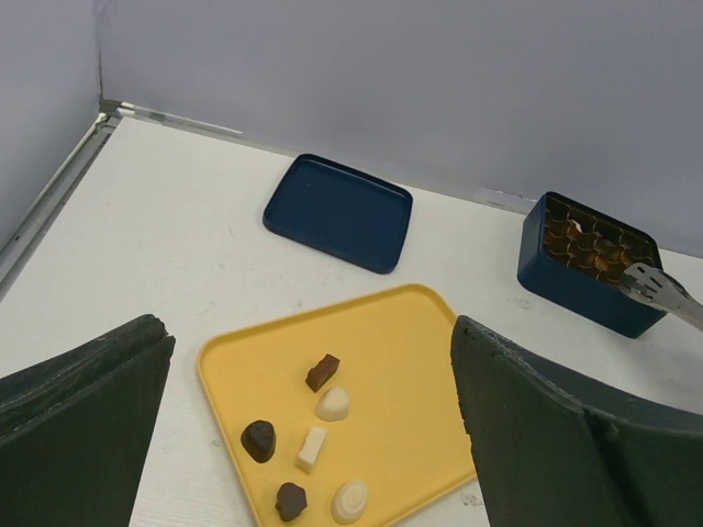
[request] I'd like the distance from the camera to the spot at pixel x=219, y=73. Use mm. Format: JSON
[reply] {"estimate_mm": 668}
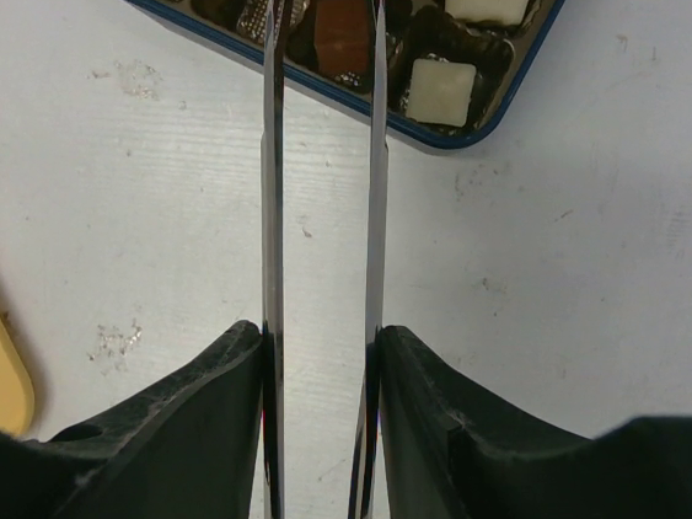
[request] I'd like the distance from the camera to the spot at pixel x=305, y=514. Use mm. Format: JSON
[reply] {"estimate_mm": 297}
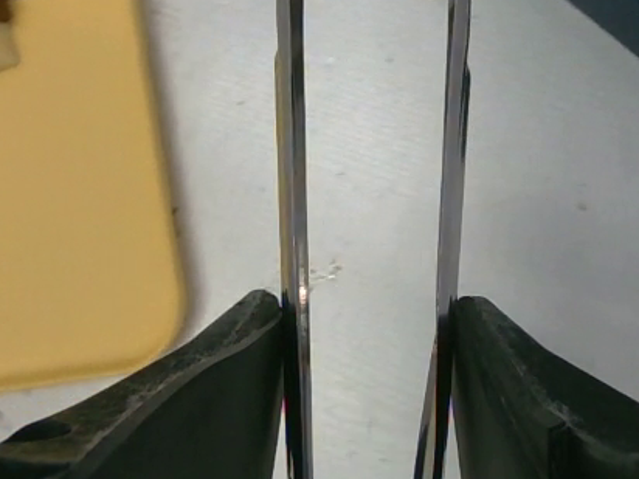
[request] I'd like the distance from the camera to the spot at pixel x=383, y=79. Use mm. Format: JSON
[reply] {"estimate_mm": 294}
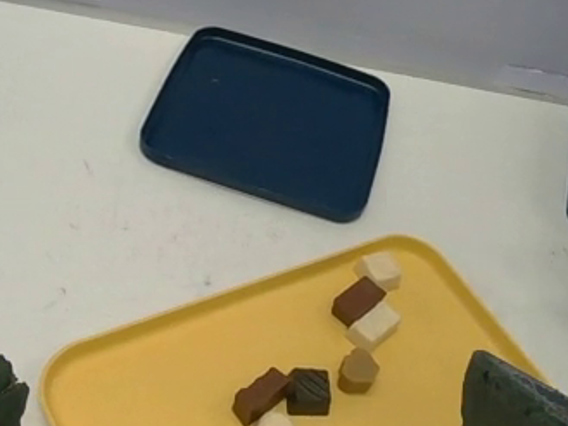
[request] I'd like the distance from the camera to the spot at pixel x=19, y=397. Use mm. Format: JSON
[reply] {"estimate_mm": 146}
